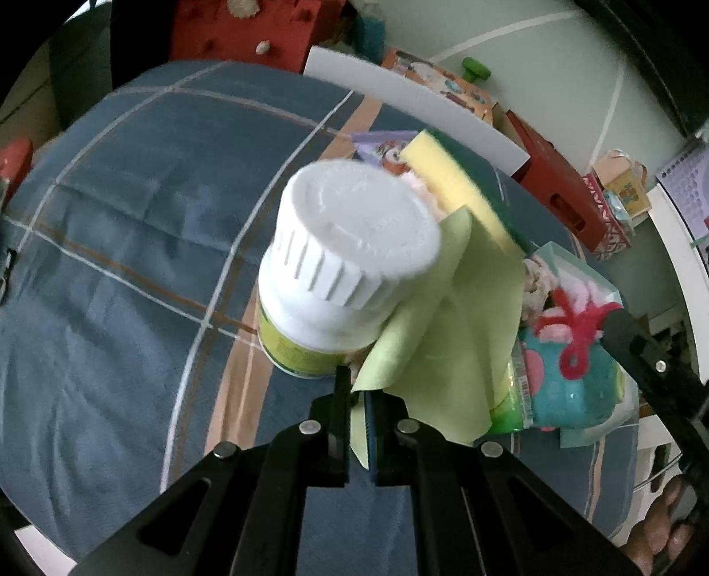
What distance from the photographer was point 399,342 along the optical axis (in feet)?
0.296

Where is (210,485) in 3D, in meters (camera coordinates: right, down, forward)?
(-0.037, 0.047, 0.052)

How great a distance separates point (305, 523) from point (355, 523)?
0.028m

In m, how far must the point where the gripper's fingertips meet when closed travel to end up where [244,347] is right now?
0.061

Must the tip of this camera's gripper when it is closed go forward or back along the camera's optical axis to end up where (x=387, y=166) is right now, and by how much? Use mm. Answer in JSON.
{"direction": "forward", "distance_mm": 47}

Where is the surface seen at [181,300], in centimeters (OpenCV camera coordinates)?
(-9.8, -0.3, 13.4)

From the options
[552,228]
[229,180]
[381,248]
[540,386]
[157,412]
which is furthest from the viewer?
[552,228]

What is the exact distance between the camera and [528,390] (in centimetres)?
13.9

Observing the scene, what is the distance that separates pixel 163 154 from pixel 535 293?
0.338 m

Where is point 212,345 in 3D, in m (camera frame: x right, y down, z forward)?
(-0.076, 0.022, 0.132)

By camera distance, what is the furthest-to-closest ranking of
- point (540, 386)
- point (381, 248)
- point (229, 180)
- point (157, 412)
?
point (229, 180), point (540, 386), point (157, 412), point (381, 248)

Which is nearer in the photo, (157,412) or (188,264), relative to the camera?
(157,412)

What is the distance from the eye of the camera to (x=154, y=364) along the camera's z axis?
115mm

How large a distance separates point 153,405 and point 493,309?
0.645 ft

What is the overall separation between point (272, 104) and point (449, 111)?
10.68 inches

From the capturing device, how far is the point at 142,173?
145mm

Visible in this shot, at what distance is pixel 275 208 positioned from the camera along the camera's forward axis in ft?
0.576

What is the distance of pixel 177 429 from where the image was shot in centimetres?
10.8

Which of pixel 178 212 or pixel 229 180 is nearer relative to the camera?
pixel 178 212

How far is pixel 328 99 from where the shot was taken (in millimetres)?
259

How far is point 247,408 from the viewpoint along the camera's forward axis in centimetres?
12.7

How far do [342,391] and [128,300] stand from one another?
0.135m

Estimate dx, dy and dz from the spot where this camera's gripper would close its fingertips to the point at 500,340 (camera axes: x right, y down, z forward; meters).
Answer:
(0.086, -0.014, 0.011)

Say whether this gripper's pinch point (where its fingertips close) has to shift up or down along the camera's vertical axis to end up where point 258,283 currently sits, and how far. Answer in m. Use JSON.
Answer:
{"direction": "up", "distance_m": 0.047}

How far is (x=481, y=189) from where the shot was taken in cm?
12.7

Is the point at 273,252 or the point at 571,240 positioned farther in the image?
the point at 571,240

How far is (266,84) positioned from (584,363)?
394mm
